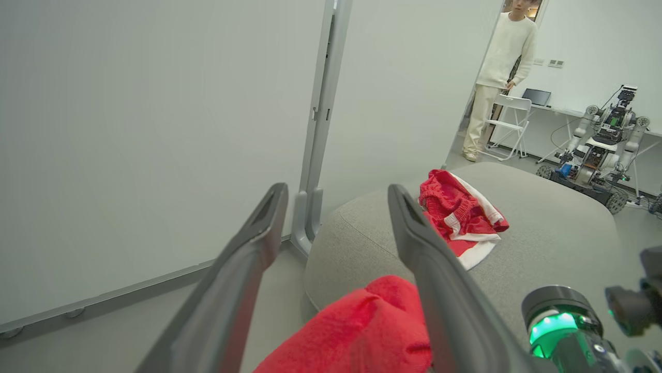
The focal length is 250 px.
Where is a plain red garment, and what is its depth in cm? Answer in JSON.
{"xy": [467, 220], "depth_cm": 45.6}
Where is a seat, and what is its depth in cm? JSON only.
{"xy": [511, 102], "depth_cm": 267.5}
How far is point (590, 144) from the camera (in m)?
1.891
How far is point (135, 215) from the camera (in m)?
0.503
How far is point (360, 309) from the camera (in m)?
0.140
